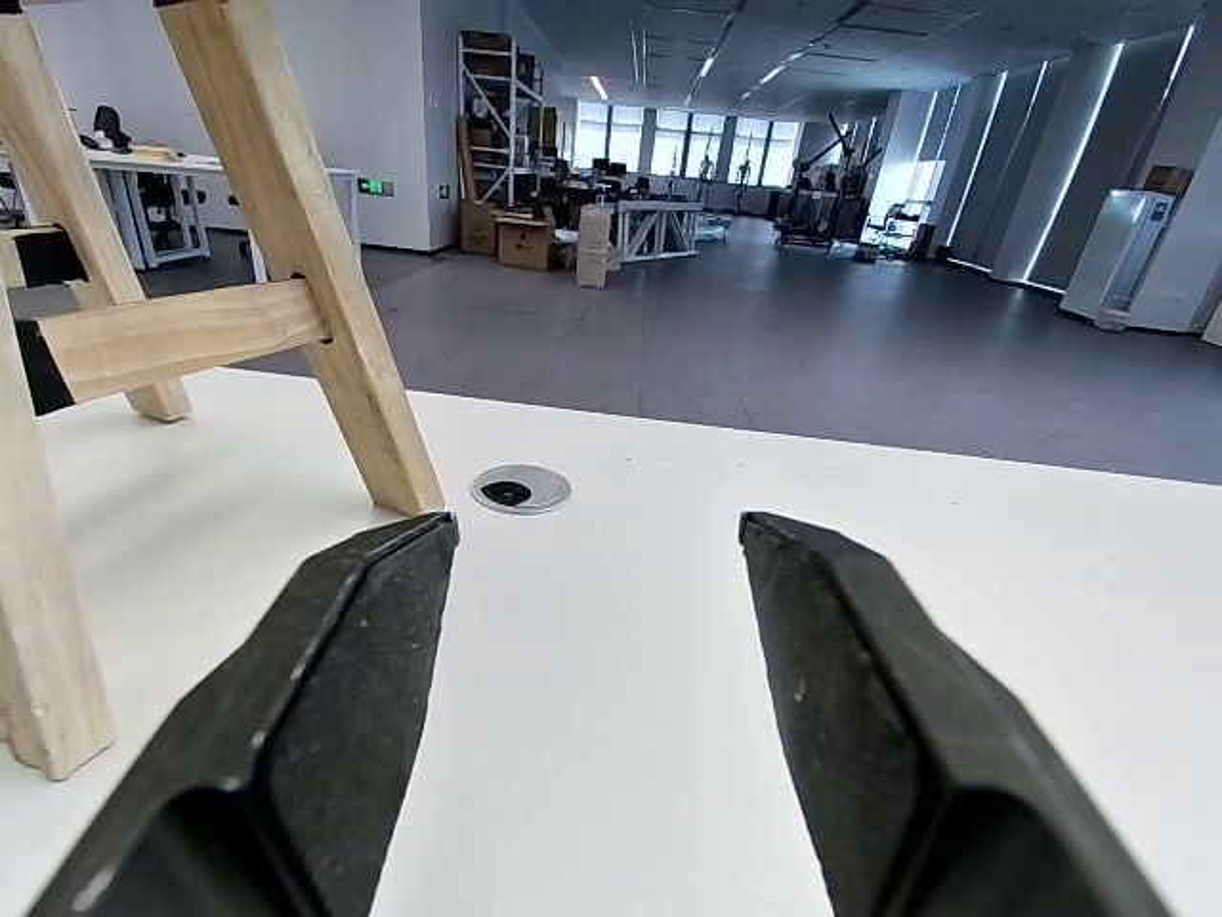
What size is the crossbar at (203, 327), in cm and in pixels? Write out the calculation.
Real span ~ 9.5 cm
Endpoints: (54, 361), (315, 303)
Span in the image = sqrt((315 - 54)**2 + (361 - 303)**2) = 267 px
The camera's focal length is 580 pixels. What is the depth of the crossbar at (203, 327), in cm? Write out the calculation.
Depth = focal length * real span / span in the image = 580 * 9.5 / 267 = 20.6 cm
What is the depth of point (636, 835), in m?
0.17
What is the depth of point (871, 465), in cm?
41.0
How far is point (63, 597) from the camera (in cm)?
16.6
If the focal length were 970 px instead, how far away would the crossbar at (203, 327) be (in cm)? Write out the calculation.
Depth = focal length * real span / span in the image = 970 * 9.5 / 267 = 34.5 cm
